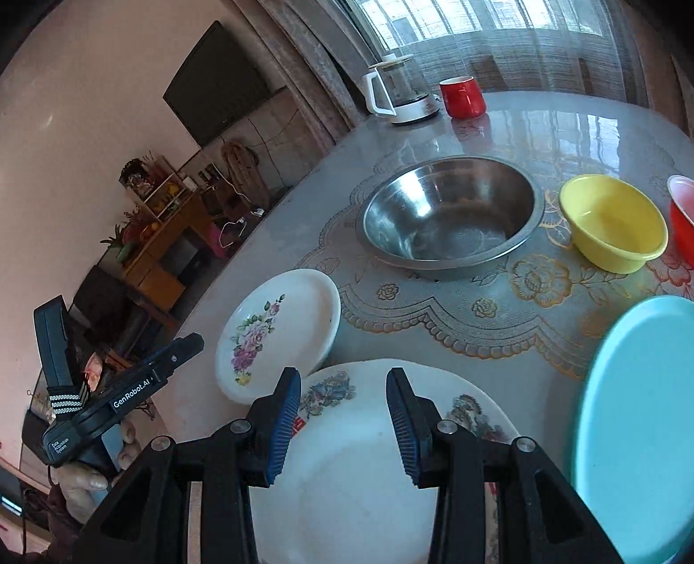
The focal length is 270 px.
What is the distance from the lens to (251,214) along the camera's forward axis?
73.55 inches

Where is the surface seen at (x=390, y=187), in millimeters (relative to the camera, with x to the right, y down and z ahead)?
(47, -102, 281)

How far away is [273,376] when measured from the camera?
24.2 centimetres

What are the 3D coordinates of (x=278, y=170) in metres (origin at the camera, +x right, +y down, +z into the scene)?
(-0.453, -0.751, 1.681)

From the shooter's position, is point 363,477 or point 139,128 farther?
point 139,128

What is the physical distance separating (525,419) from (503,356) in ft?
0.162

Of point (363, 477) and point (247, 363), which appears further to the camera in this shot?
point (247, 363)

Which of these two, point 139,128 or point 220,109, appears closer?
point 220,109

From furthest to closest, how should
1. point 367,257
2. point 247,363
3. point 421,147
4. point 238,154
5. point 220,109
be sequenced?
point 238,154, point 220,109, point 421,147, point 367,257, point 247,363

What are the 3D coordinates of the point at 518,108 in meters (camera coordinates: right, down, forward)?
(0.375, -0.390, 0.421)

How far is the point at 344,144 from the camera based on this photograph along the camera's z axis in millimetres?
645

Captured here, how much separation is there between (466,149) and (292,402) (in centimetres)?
43.9

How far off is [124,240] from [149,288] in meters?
0.657

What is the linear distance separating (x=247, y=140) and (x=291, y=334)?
1757 millimetres

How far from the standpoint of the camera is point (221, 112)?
1403 millimetres

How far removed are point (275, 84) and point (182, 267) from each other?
2257mm

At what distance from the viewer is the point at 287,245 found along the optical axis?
1.340ft

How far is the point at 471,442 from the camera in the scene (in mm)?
64

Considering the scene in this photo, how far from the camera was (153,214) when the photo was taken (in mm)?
2265

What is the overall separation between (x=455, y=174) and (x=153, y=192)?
3094 mm

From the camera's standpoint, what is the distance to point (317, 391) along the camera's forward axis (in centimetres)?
17.6

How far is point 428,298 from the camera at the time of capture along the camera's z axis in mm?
229

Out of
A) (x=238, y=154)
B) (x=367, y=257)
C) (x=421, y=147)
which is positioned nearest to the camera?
(x=367, y=257)
